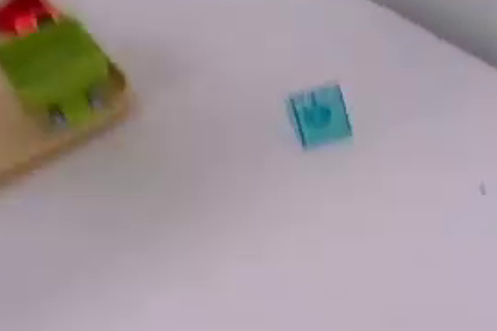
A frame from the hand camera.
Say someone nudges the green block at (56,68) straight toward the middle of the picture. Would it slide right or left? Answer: right
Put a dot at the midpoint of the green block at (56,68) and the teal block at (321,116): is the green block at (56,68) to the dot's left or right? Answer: left
